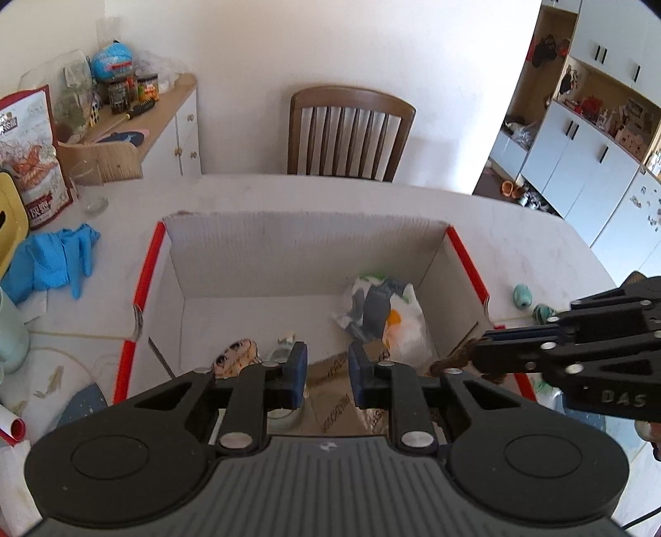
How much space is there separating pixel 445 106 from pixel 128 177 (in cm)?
118.3

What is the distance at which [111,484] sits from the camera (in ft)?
0.125

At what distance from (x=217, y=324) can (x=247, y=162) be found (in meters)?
0.998

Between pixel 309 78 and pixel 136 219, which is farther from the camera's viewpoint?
pixel 309 78

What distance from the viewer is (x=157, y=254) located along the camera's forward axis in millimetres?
226

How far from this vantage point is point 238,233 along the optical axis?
0.273 meters

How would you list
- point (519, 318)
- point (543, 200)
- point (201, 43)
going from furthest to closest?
point (543, 200)
point (201, 43)
point (519, 318)

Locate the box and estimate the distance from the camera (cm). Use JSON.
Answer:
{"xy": [308, 234], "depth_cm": 28.7}

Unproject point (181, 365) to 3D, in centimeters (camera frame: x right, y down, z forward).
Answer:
(-14.1, 8.7, 26.8)

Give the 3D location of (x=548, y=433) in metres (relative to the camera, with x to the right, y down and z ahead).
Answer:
(0.052, 0.037, 0.051)

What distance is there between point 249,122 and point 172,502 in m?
1.187

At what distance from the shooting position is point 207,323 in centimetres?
30.5

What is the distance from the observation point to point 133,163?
0.457m

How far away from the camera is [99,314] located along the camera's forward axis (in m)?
0.284

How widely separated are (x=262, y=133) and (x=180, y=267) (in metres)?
0.948

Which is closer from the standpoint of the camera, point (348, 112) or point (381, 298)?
point (381, 298)

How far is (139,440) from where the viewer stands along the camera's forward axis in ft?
0.172

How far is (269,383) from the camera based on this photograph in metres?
0.099
